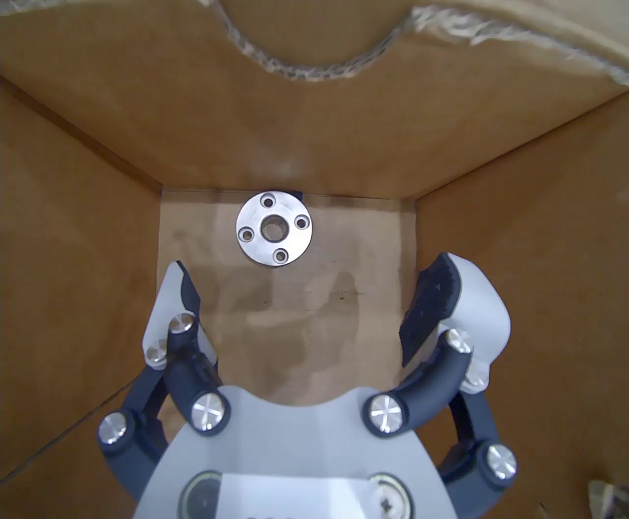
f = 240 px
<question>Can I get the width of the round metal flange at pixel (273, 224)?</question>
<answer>about 5.7 centimetres</answer>
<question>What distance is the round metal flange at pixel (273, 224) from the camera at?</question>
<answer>about 19.7 centimetres</answer>
